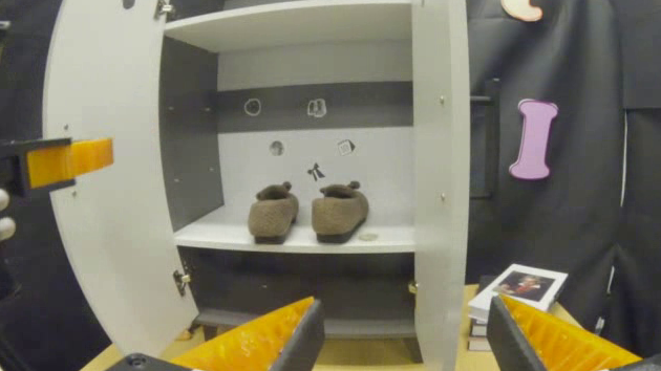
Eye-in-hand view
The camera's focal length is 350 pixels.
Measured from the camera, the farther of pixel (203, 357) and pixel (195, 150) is pixel (195, 150).
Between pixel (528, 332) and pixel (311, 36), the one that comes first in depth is pixel (528, 332).
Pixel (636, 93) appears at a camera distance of 75.2 cm.
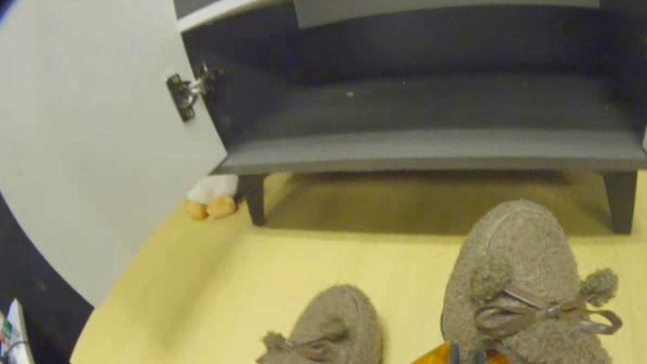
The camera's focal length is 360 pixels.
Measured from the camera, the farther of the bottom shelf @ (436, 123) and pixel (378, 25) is pixel (378, 25).
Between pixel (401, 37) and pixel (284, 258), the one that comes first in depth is pixel (284, 258).
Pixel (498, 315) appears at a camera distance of 12.4 cm.
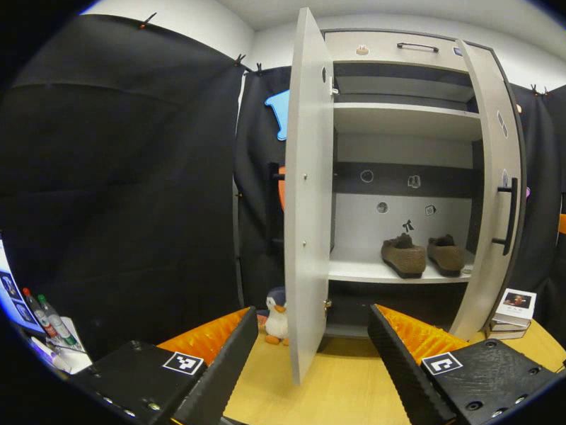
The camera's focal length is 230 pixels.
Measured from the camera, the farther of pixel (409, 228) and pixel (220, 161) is pixel (220, 161).
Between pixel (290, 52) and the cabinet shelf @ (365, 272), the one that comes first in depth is the cabinet shelf @ (365, 272).
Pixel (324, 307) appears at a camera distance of 45.8 cm.
